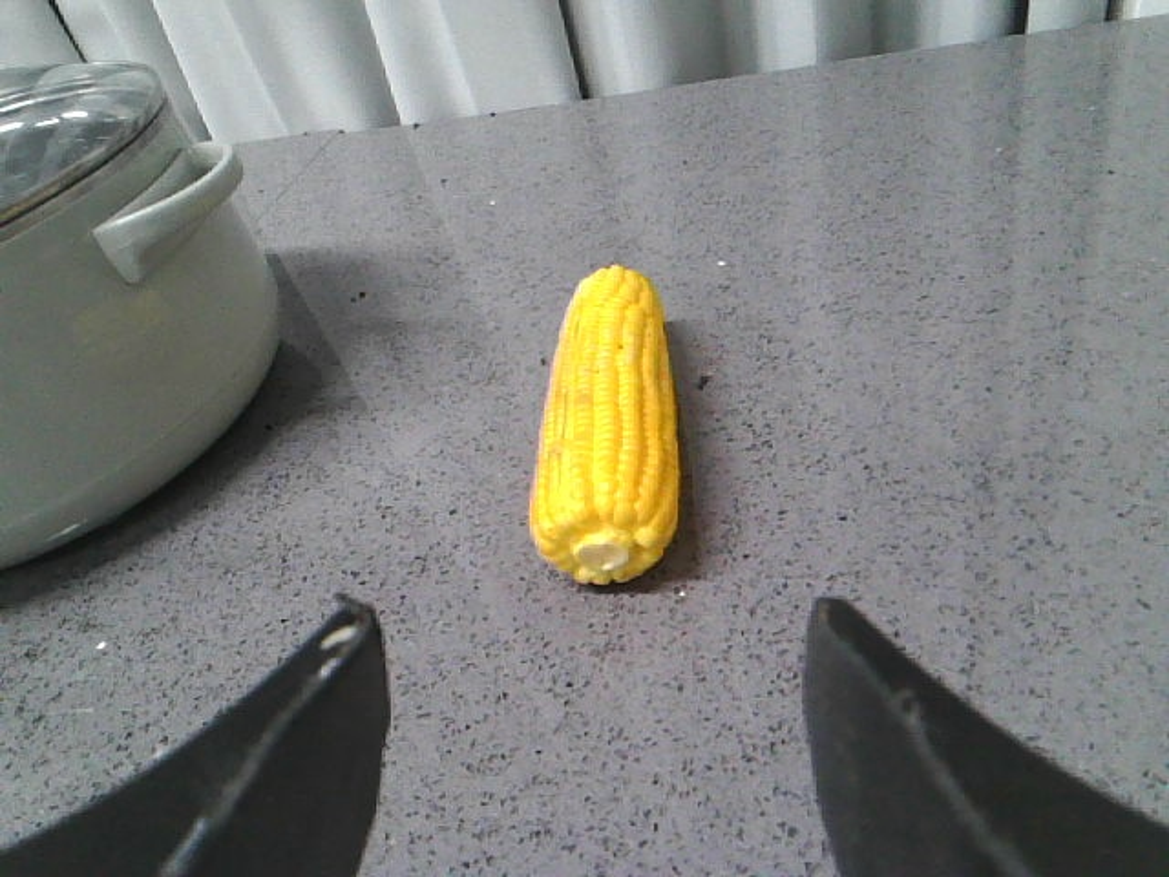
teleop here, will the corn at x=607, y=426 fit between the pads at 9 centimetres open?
yes
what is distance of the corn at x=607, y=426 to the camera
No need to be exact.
30 centimetres
